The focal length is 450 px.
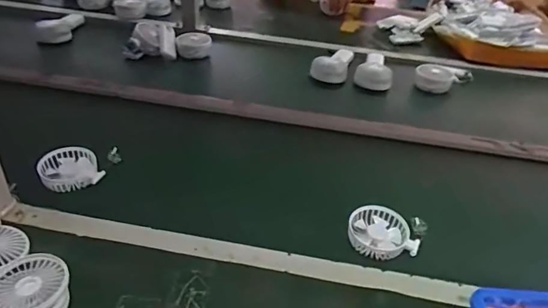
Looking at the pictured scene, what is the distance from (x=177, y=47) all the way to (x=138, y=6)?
27.1 centimetres

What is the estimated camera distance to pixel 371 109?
1083 mm

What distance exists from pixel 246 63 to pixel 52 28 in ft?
1.707

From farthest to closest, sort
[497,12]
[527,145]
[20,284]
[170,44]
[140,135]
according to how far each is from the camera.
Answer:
[497,12] → [170,44] → [140,135] → [527,145] → [20,284]

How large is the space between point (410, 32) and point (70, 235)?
107.9cm

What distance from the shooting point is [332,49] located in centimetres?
120.2

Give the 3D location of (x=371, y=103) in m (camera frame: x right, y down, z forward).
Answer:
(0.232, -0.120, 1.080)

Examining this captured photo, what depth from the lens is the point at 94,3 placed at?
1.375m

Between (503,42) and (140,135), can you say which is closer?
(140,135)

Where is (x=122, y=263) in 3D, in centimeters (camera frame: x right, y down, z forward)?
(-20.6, 14.9, 61.2)

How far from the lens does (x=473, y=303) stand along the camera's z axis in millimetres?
536

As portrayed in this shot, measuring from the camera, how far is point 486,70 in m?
1.143

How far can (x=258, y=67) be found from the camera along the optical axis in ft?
3.857

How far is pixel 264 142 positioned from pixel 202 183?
0.508 feet

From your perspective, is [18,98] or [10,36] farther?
[10,36]

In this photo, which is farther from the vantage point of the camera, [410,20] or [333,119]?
[410,20]

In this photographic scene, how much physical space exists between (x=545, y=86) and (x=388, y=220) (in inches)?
27.07

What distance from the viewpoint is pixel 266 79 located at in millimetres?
1152

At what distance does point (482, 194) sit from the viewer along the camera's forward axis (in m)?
0.753

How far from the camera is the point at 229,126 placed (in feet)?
3.123

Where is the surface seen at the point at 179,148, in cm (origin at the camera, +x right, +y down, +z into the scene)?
(-20.1, -1.2, 96.5)

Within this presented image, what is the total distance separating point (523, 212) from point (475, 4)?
874 millimetres

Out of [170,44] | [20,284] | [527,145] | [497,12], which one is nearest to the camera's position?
[20,284]
